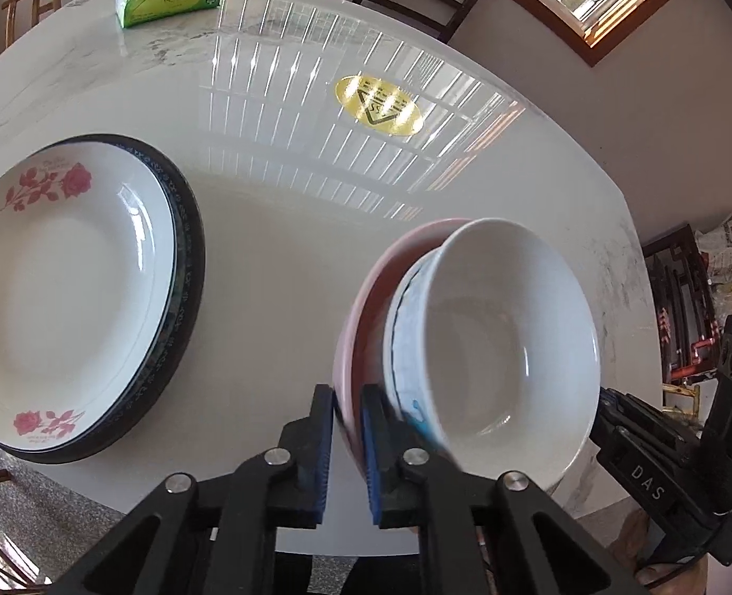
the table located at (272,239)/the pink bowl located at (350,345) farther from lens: The table.
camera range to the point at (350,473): 17 cm.
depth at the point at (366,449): 9 cm.
